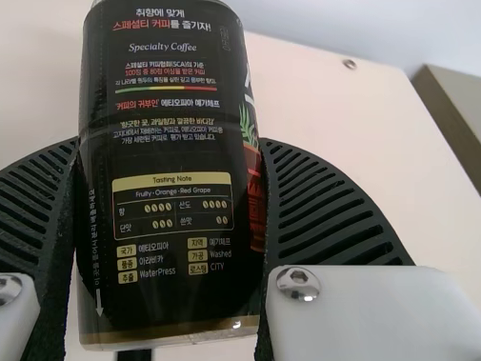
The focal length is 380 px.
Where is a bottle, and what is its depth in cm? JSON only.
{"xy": [170, 193], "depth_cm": 9.4}
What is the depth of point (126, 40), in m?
0.107
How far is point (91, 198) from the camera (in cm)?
9.8
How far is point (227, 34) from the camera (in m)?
0.115
